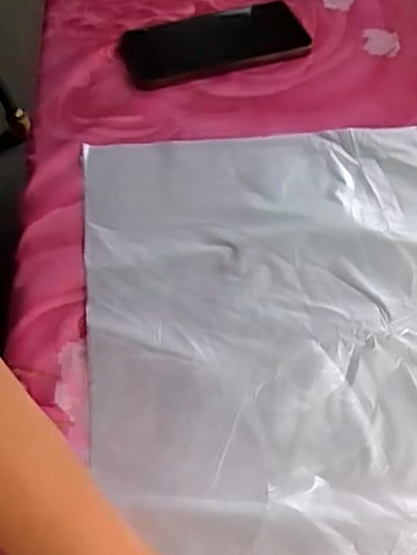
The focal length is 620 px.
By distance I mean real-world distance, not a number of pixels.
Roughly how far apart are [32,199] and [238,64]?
22.9 centimetres

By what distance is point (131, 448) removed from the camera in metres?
0.378

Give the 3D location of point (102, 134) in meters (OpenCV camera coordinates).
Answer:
(-0.085, -0.114, 0.534)

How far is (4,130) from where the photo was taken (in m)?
1.368

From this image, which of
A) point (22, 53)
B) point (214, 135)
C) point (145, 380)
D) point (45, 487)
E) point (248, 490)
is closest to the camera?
point (45, 487)

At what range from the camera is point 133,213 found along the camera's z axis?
0.486 metres

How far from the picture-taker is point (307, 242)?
463mm

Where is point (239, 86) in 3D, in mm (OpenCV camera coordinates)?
(29, -165, 571)

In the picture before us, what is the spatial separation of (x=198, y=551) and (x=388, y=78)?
0.440m

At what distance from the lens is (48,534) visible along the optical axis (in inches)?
11.26

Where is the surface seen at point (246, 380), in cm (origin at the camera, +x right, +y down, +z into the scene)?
(2.6, 6.9, 40.2)

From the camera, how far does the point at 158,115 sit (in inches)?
21.39

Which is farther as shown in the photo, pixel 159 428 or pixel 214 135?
pixel 214 135

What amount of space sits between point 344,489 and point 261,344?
0.109m

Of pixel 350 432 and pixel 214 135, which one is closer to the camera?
pixel 350 432

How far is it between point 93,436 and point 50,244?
0.516ft

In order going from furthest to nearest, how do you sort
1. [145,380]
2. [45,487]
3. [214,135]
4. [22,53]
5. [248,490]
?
[22,53] > [214,135] > [145,380] > [248,490] > [45,487]

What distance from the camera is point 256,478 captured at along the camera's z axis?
36.4 centimetres

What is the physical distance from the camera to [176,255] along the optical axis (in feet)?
1.520

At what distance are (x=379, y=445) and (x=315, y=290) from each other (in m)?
0.121

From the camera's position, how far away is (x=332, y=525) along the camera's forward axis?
0.345 metres

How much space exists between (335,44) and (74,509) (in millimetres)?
484
